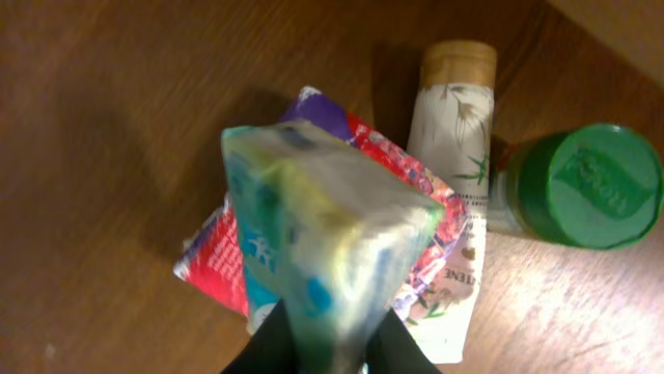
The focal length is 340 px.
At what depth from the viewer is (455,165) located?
0.667ft

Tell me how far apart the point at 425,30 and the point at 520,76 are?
0.267 ft

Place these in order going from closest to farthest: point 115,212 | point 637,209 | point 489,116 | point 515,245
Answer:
point 637,209, point 489,116, point 115,212, point 515,245

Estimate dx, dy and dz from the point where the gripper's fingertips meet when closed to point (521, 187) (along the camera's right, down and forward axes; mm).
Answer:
(106, -34, 90)

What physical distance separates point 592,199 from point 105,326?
302 millimetres

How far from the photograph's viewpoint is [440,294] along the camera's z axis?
0.207 meters

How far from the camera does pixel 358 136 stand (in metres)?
0.187

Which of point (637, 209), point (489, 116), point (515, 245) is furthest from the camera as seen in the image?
point (515, 245)

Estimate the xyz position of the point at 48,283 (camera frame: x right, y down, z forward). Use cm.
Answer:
(-18.6, 6.4, 22.1)

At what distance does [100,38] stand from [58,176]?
0.322 feet

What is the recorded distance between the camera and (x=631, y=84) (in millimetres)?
265

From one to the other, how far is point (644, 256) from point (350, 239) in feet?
1.023

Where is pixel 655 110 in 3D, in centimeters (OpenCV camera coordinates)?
(26.0, -6.0, 26.6)

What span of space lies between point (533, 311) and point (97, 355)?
0.310m

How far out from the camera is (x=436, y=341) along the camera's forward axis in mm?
215

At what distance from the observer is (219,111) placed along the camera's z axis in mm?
236

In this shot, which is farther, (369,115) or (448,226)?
(369,115)

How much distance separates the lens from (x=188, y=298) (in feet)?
0.750

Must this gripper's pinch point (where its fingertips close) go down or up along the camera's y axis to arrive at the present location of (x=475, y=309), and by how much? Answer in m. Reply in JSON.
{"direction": "down", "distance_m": 0.055}

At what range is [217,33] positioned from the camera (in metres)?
0.238

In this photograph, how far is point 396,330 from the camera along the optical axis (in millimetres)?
70

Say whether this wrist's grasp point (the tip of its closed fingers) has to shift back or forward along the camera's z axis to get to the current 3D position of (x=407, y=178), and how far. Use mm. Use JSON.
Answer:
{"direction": "forward", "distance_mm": 87}

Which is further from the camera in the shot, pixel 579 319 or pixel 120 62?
pixel 579 319

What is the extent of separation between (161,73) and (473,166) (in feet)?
0.711

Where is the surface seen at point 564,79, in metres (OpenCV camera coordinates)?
(0.185, -0.083, 0.261)

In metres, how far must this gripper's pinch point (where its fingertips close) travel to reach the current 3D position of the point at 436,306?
0.135

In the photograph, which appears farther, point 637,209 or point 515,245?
point 515,245
